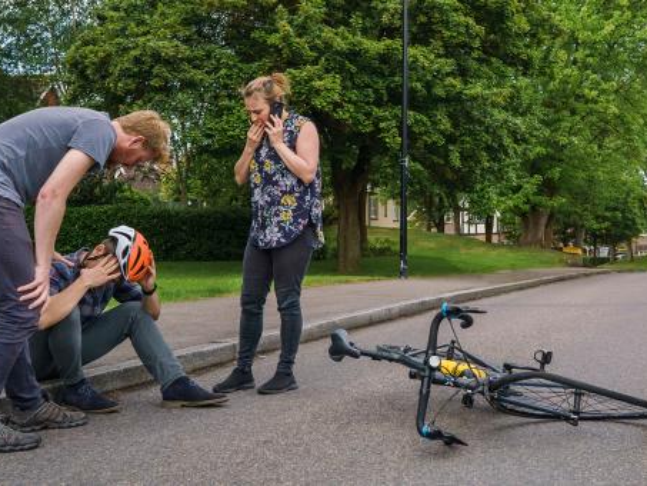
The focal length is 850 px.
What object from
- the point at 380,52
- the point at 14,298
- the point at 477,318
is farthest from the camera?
the point at 380,52

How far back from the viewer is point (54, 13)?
34.8 metres

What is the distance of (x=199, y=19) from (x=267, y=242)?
53.7ft

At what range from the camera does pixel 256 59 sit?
20.4 m

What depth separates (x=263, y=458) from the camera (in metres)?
3.88

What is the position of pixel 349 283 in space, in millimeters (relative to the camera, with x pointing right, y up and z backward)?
(492, -779, -16235)

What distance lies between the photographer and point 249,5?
20.1 m

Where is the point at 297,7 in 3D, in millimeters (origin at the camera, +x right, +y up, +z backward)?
(-592, 5405, -19515)

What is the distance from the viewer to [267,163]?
5.36 metres

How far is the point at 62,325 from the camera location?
4538 mm

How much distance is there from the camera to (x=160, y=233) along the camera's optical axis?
28.9 metres

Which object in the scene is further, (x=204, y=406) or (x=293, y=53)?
(x=293, y=53)

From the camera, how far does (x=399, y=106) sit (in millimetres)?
19877

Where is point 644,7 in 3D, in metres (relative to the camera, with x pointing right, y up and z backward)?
(12.45, 9.11, -32.89)

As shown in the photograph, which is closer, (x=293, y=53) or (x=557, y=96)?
(x=293, y=53)

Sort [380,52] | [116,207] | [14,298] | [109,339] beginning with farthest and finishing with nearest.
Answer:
[116,207], [380,52], [109,339], [14,298]

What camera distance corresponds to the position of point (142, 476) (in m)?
3.60

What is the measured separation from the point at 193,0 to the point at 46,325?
17316 millimetres

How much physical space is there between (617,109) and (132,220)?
1820 centimetres

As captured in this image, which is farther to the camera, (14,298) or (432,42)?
(432,42)

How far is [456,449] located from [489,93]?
17.4m

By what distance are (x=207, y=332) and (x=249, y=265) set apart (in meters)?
2.58

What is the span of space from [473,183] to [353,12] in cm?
575
